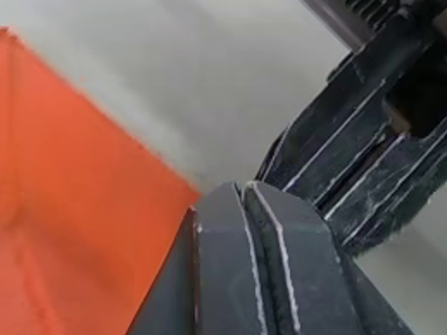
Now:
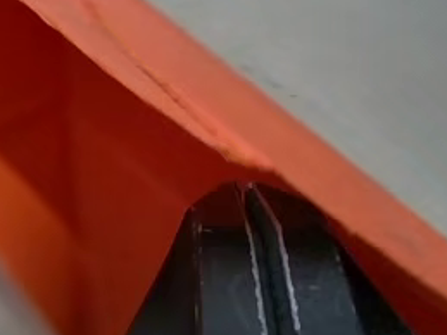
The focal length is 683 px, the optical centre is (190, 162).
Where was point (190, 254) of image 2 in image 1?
on the gripper
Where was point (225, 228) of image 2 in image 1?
on the gripper
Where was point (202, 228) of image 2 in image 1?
on the gripper
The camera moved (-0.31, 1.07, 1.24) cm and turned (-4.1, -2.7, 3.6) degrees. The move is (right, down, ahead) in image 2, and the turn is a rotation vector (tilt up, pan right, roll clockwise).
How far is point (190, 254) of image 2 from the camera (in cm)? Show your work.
Same point in image 1: it moves with the camera, so can't triangulate
Estimated depth ≈ 7.0 cm
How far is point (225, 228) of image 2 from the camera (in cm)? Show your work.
Same point in image 1: it moves with the camera, so can't triangulate
Estimated depth ≈ 7.3 cm
